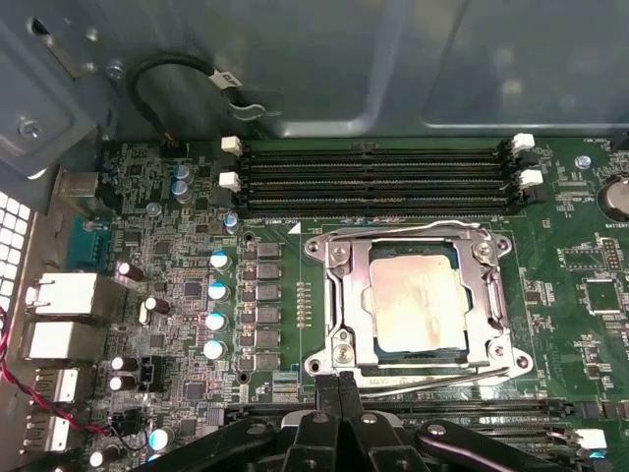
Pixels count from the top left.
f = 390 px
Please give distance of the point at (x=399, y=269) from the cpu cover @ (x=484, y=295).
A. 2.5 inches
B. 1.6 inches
B
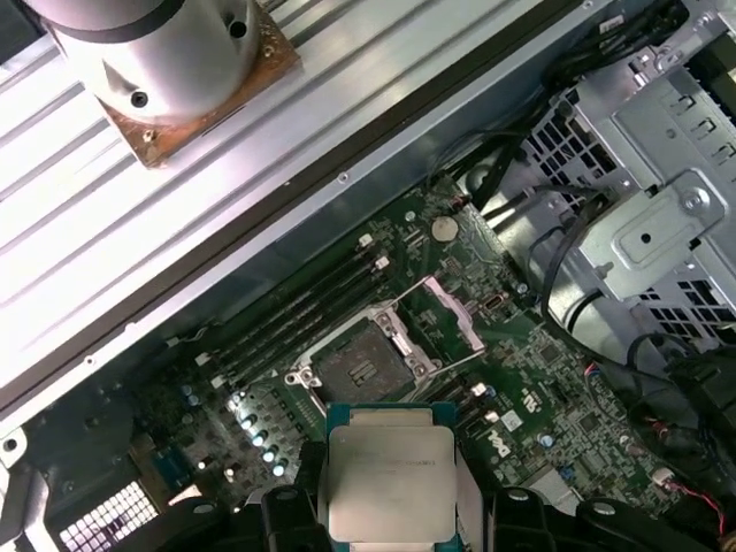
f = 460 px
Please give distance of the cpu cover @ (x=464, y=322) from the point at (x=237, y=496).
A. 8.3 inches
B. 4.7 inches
A
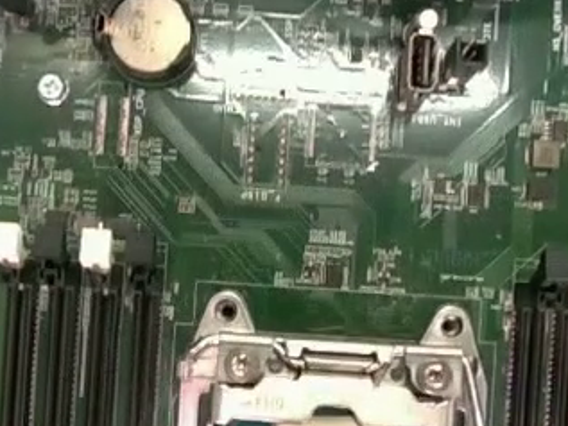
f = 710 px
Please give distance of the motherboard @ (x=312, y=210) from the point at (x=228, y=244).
0.9 inches
